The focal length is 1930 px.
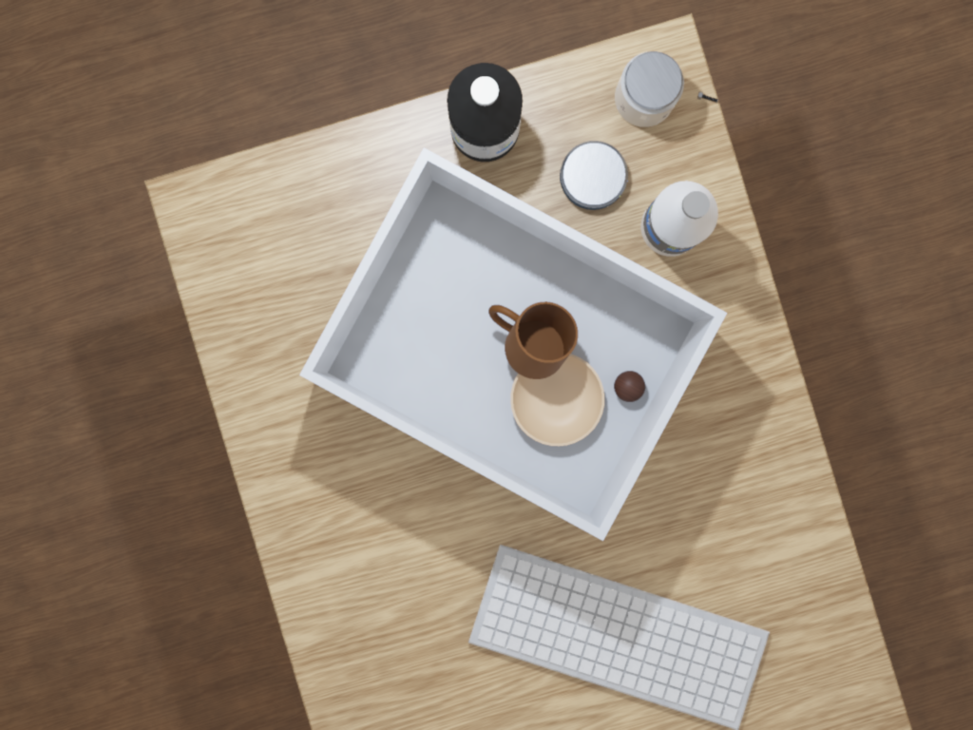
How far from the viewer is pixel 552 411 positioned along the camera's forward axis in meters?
2.452

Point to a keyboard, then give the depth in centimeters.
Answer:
[619, 637], 244.1 centimeters

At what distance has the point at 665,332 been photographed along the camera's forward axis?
245.7 centimetres

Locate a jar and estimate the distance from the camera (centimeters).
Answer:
(649,88), 232.1 centimeters

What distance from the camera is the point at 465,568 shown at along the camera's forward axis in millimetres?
2456

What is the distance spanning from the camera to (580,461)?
2.455 meters

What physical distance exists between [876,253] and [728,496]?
1.069 metres

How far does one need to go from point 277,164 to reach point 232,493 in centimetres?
105.6

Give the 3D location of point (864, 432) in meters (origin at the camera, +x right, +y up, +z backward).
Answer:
(0.661, -0.119, -3.387)

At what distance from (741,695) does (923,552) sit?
1.049 meters

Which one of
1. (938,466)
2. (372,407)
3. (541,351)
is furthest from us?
(938,466)

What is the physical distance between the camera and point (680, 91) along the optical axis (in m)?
2.339

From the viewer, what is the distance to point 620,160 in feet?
7.963

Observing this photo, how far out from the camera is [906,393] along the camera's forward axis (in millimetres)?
3388

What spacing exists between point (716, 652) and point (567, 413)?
0.355 meters

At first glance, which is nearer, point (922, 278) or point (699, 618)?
point (699, 618)

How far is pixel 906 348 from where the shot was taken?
338.8 cm

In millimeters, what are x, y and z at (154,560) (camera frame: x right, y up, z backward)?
(-581, -342, -3384)

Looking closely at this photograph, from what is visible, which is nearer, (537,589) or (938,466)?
(537,589)
